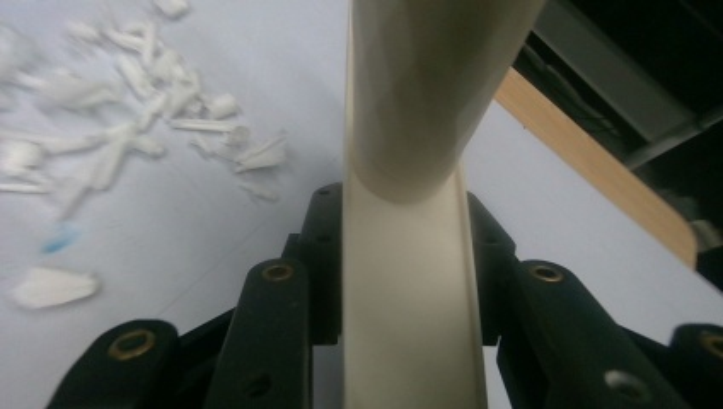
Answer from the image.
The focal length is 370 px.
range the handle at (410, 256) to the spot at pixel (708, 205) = 76 inches
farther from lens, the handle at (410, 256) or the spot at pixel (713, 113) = The spot at pixel (713, 113)
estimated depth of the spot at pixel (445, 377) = 3 inches
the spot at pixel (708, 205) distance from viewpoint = 57 inches
